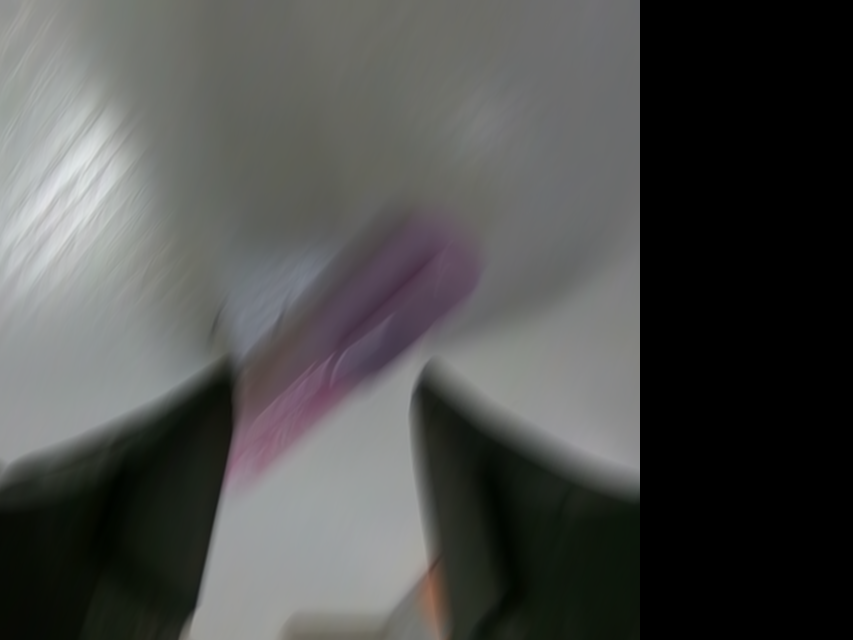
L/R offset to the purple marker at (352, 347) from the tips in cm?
right: 0.8 centimeters
